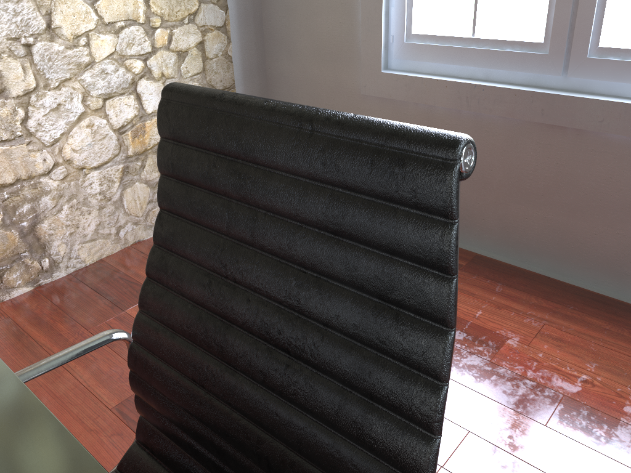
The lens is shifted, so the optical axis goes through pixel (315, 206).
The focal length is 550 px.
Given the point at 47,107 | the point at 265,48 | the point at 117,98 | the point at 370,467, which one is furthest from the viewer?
the point at 265,48

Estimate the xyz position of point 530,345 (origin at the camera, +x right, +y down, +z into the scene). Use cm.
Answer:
(69, 45, 175)

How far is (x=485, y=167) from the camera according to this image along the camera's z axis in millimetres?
2194

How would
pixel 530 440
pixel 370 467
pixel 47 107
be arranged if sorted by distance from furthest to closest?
pixel 47 107
pixel 530 440
pixel 370 467

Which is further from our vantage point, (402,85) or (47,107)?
(402,85)

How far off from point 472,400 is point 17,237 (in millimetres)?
1710

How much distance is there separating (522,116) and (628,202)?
18.4 inches

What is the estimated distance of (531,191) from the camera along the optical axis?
2.10m

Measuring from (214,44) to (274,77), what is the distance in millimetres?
398

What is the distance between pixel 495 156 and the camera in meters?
2.15

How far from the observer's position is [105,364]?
174 centimetres

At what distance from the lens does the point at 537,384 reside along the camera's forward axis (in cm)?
159

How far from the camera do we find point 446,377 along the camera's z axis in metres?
0.50

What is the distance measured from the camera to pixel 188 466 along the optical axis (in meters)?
0.80

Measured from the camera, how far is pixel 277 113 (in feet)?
1.88

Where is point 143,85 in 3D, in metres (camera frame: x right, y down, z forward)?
(-0.72, -0.50, 2.29)

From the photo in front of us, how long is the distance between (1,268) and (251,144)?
1849mm

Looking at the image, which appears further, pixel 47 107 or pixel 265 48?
pixel 265 48

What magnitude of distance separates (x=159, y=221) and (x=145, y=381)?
242 millimetres

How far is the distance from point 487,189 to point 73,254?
5.63ft

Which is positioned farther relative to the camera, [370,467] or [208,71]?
[208,71]

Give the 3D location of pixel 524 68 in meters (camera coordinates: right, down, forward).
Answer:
(0.77, -0.51, 2.02)

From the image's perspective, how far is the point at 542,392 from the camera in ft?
5.13
